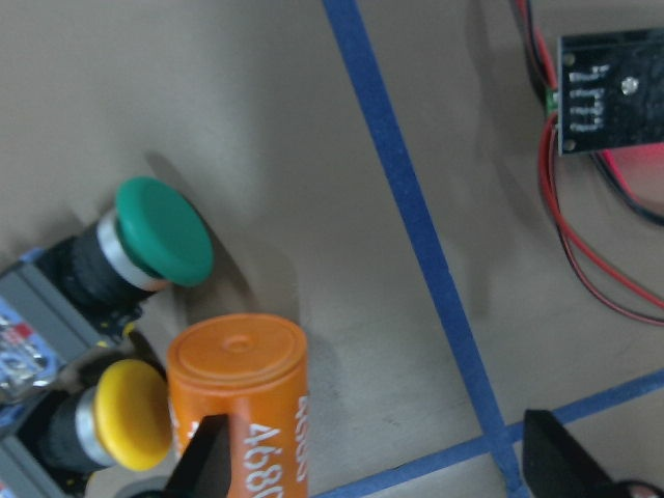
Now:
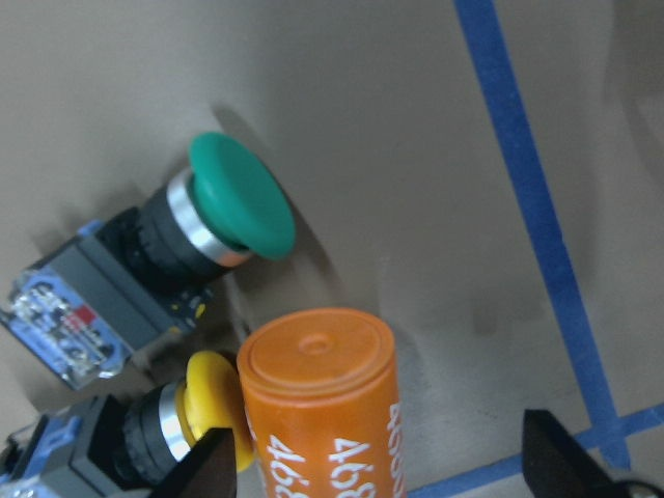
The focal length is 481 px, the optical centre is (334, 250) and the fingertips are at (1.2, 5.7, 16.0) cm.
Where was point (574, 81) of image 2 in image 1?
[451, 141]
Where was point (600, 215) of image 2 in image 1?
[479, 250]
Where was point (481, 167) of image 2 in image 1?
[377, 209]
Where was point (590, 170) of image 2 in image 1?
[468, 213]
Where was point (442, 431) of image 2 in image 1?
[352, 436]
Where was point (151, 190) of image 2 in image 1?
[89, 221]
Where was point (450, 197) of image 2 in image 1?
[352, 233]
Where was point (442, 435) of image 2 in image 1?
[352, 440]
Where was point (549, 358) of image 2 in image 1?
[442, 373]
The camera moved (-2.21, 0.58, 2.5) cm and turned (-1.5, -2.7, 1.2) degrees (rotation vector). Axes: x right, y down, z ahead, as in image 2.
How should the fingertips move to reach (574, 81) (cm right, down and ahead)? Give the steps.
Same point in image 1: (451, 141)
Lens distortion: small
With the camera's turn undone = (451, 141) rotated by (1.5, 2.7, -1.2) degrees = (474, 123)
Disparity in x = 474 − 574 = -100 px
Pixels from centre = 474 − 334 = 140 px
Depth = (focal length × move right − pixels from centre × move ahead) ÷ disparity = (481 × (-2.21) − 140 × 2.5) ÷ (-100) = (-1063.01 − 350) ÷ (-100) = -1413.01 ÷ (-100) = 14.1 cm
Right of the camera = (x − centre x) × depth ÷ focal length = (574 − 334) × 14.1 ÷ 481 = 7.0 cm
Down from the camera = (y − centre y) × depth ÷ focal length = (81 − 250) × 14.1 ÷ 481 = -5.0 cm
Offset = (right, down, depth) − fingertips = (7.0, -5.0, 14.1) − (1.2, 5.7, 16.0) = (5.8, -10.7, -1.9) cm
Between the fingers? no
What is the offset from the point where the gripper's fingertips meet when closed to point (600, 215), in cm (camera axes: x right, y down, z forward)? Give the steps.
Same point in image 1: (479, 250)
Lens distortion: small
With the camera's turn undone = (479, 250) rotated by (1.5, 2.7, -1.2) degrees = (504, 234)
Disparity in x = 504 − 600 = -96 px
Pixels from centre = 504 − 334 = 170 px
Depth = (focal length × move right − pixels from centre × move ahead) ÷ disparity = (481 × (-2.21) − 170 × 2.5) ÷ (-96) = (-1063.01 − 425) ÷ (-96) = -1488.01 ÷ (-96) = 15.5 cm
Right of the camera = (x − centre x) × depth ÷ focal length = (600 − 334) × 15.5 ÷ 481 = 8.6 cm
Down from the camera = (y − centre y) × depth ÷ focal length = (215 − 250) × 15.5 ÷ 481 = -1.1 cm
Offset = (right, down, depth) − fingertips = (8.6, -1.1, 15.5) − (1.2, 5.7, 16.0) = (7.4, -6.8, -0.5) cm
Between the fingers? no
